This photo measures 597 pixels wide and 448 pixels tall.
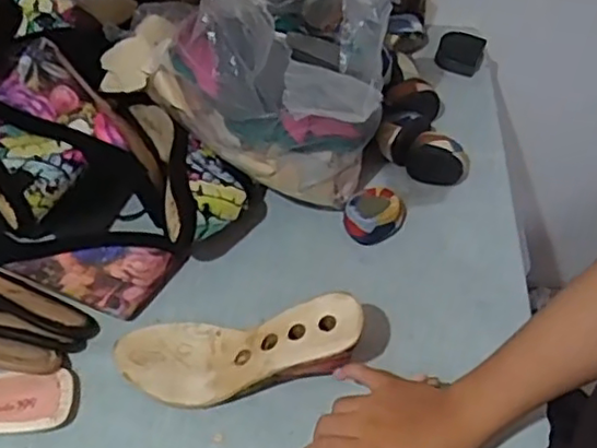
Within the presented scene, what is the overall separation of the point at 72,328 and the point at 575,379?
46.3cm

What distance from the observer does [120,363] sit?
637mm

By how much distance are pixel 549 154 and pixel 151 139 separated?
0.658 meters

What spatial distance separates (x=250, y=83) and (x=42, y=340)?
30.9 centimetres

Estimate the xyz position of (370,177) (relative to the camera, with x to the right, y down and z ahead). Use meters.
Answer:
(0.083, -0.053, 0.762)

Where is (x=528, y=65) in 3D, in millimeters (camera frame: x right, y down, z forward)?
(329, -228, 928)

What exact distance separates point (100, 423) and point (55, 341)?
0.088 metres

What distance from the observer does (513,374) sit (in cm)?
47.7

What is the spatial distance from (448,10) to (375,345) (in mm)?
464

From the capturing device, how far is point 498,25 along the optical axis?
2.849 feet

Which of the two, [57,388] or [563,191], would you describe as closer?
[57,388]

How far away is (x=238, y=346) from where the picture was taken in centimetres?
63.7

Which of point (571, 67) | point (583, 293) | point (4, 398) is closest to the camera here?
point (583, 293)

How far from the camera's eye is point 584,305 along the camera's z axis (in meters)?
0.445

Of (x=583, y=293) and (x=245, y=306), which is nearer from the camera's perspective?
(x=583, y=293)

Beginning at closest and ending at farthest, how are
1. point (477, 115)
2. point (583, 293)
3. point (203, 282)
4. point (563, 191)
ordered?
point (583, 293), point (203, 282), point (477, 115), point (563, 191)

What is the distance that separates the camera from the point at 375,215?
696 mm

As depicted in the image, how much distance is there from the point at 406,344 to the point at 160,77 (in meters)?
0.356

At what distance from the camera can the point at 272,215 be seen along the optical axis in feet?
2.447

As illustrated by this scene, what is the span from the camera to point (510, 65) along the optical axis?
93.3 centimetres

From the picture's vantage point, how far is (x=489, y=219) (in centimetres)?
70.5

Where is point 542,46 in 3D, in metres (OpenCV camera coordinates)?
(0.336, -0.245, 0.890)

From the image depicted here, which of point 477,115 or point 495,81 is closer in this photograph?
point 477,115
